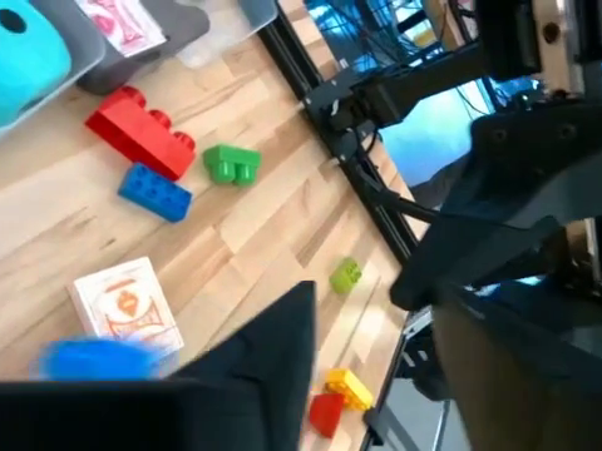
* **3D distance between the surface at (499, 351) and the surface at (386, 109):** 580 millimetres
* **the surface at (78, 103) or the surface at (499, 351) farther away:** the surface at (78, 103)
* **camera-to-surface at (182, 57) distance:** 521 millimetres
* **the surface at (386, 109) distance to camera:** 604 millimetres
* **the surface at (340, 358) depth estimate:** 571 millimetres
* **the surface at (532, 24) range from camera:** 136 millimetres
